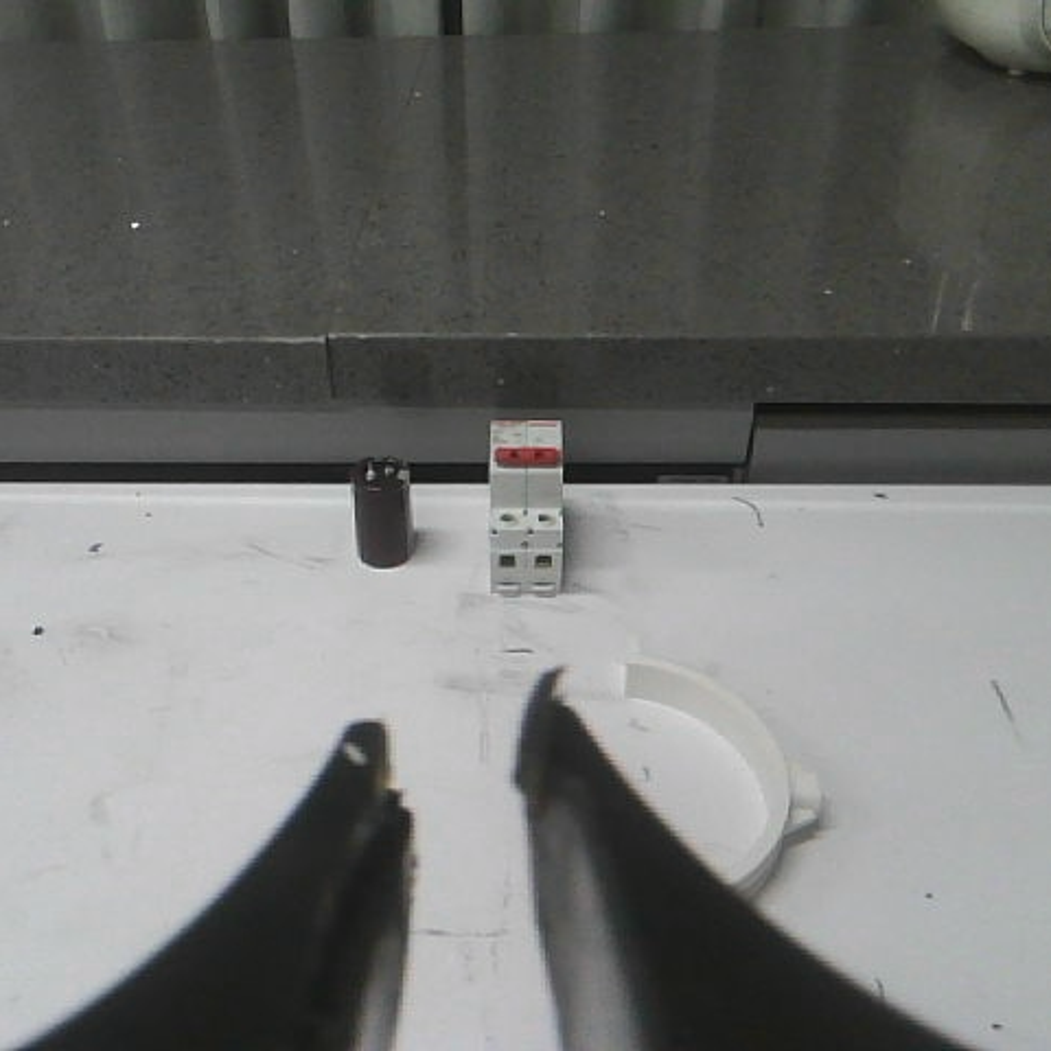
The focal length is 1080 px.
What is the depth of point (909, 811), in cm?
42.3
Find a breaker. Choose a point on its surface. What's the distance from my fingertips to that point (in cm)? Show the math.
Where the fingertips would meet: pixel (471, 796), depth: about 11.7 cm
Breaker: pixel (526, 447), depth: about 50.9 cm
Forward = object depth - fingertip depth = 50.9 - 11.7 = 39.2 cm
Right of the fingertips: about 3.6 cm
Down from the fingertips: about -5.7 cm
Straight-line distance = sqrt(forward^2 + right^2 + down^2) = sqrt(39.2^2 + 3.6^2 + (-5.7)^2) = 39.8 cm
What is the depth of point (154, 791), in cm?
44.5
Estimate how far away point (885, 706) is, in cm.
46.7
